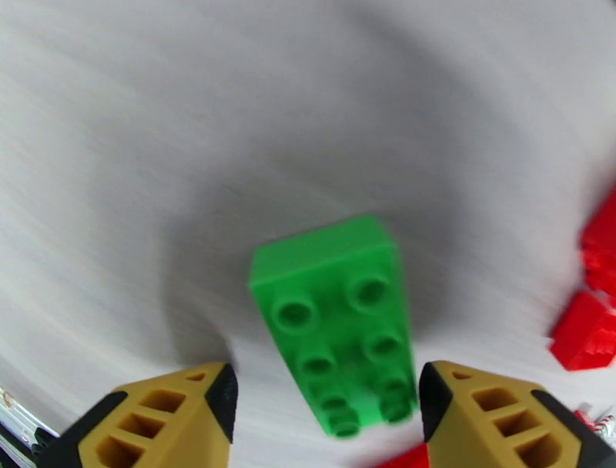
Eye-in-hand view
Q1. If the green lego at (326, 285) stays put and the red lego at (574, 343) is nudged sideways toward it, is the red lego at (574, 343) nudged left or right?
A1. left

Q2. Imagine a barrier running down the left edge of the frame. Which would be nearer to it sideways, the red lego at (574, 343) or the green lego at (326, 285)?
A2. the green lego

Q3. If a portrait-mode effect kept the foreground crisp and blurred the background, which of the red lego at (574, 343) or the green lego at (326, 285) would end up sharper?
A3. the green lego

